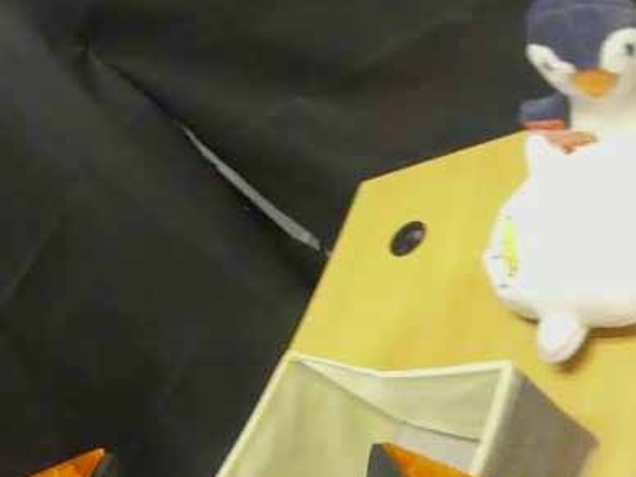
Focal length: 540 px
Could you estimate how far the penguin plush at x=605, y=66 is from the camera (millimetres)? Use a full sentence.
The camera is separated from the penguin plush at x=605, y=66 by 333 mm.
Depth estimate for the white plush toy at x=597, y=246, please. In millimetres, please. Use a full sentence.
Looking through the camera, the white plush toy at x=597, y=246 is about 343 mm away.
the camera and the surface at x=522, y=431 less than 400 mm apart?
Yes
